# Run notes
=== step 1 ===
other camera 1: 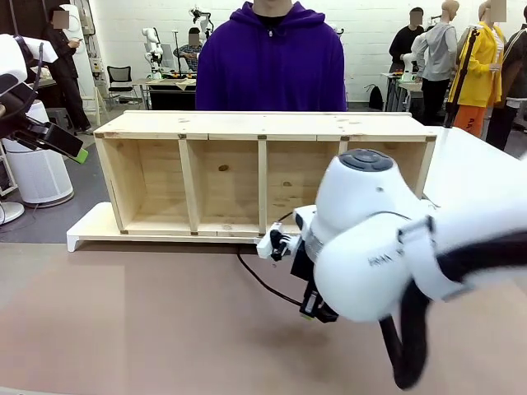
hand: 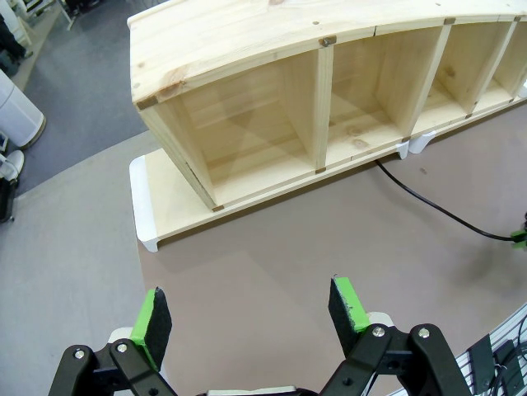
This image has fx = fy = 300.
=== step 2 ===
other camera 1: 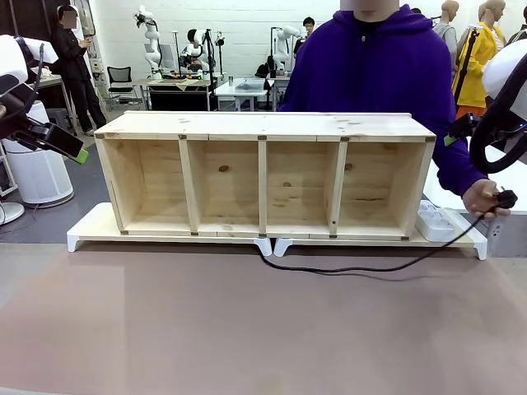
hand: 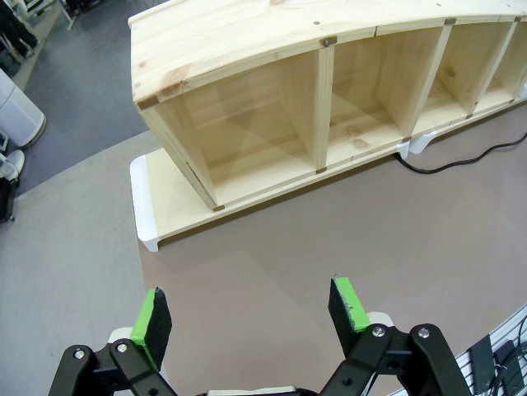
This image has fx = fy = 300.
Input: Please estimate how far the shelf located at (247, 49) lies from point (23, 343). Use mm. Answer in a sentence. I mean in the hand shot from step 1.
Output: Going straight from the shelf located at (247, 49) to point (23, 343) covers 1426mm.
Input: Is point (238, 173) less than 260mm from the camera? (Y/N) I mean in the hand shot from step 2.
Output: N
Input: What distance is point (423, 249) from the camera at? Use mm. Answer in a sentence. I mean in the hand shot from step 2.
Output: Point (423, 249) appears at a camera distance of 492mm.
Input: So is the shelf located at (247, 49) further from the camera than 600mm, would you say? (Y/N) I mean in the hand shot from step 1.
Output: N
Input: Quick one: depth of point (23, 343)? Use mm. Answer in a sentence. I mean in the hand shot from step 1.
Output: The distance from the camera to point (23, 343) is 888mm.
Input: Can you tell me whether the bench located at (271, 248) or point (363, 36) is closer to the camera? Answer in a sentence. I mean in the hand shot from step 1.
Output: Of the bench located at (271, 248) and point (363, 36), the one in front from the camera's view is point (363, 36).
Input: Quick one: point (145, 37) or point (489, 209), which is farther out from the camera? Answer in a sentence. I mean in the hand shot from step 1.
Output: Ranking point (489, 209) and point (145, 37) by depth, the farther comes out as point (489, 209).
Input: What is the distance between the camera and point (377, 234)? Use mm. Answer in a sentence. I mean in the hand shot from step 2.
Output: The range from the camera to point (377, 234) is 518mm.
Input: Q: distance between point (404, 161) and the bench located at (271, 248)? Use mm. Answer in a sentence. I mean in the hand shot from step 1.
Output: The bench located at (271, 248) lies at a distance from point (404, 161) of about 325mm.
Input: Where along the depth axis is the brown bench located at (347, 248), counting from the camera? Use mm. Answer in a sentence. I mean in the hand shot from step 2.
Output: The z-distance from the camera to the brown bench located at (347, 248) is 516mm.
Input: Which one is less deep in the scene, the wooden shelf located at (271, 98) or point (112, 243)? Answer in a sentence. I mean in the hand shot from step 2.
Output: Measured from the camera, the closer of the wooden shelf located at (271, 98) and point (112, 243) is the wooden shelf located at (271, 98).
